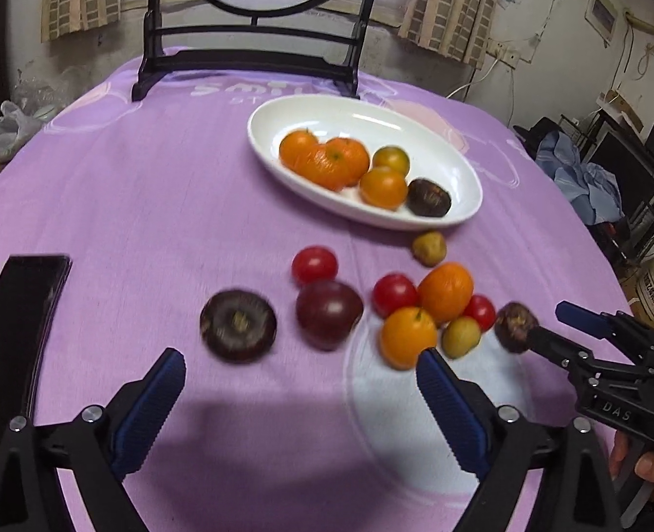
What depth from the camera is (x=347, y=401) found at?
158 mm

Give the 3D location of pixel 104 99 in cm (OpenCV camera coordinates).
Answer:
(-33.3, -26.1, 31.1)

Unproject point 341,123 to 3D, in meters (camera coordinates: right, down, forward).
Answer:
(0.022, -0.185, 0.357)

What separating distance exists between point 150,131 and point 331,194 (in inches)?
9.44

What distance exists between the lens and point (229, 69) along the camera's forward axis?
1.321ft

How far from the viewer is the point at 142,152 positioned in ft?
0.821

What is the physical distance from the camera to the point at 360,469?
13.3cm

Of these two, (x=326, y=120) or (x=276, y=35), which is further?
(x=276, y=35)

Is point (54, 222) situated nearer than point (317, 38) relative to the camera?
Yes

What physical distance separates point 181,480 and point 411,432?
0.426 feet

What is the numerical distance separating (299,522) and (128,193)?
0.270 meters

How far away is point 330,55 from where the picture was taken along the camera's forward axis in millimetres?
913

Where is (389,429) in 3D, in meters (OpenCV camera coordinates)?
(0.037, 0.093, 0.151)

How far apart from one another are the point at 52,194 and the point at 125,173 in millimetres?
81

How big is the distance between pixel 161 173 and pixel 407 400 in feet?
0.888

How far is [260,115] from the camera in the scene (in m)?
0.285

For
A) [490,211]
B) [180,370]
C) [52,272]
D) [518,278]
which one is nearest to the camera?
[180,370]

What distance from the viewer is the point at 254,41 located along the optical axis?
82.9cm

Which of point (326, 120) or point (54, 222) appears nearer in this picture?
point (54, 222)

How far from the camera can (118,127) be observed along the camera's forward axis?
0.889ft

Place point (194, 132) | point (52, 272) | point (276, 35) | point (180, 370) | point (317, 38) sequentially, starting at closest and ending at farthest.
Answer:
1. point (180, 370)
2. point (52, 272)
3. point (194, 132)
4. point (317, 38)
5. point (276, 35)

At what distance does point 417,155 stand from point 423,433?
32.1 cm

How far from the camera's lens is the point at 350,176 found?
9.20 inches
